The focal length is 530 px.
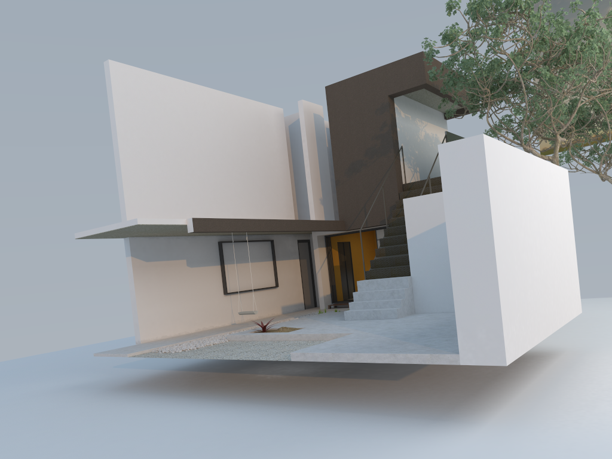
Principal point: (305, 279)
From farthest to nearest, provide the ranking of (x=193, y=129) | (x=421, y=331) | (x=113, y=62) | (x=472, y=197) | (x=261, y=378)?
(x=193, y=129)
(x=113, y=62)
(x=261, y=378)
(x=421, y=331)
(x=472, y=197)

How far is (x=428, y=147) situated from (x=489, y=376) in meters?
8.35

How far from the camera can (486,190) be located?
5.34 m

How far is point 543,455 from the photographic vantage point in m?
4.60

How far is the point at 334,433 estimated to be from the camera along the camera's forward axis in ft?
19.1

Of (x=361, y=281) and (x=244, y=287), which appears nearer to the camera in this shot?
(x=361, y=281)

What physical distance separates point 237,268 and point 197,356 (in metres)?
4.95

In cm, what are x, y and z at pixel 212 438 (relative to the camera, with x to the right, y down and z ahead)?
(-108, 185, 611)

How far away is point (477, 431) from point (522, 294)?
1.68 metres

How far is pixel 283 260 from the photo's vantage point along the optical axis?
48.0 ft

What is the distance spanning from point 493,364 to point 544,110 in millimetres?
12404

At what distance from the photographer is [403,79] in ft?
40.5

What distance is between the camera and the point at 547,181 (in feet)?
24.4

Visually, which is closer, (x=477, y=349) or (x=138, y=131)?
(x=477, y=349)

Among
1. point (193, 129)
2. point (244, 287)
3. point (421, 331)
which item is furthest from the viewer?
point (244, 287)

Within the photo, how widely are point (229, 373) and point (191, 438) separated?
402 centimetres

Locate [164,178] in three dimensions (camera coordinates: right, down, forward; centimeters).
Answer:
(-310, -220, 1157)

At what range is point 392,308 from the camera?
32.7 feet

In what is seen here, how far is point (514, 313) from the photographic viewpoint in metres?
5.71

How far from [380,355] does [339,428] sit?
3.17 ft

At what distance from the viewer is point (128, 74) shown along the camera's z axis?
11036 mm

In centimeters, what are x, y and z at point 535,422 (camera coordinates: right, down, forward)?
(237, 148, 546)

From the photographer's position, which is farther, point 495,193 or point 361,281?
point 361,281
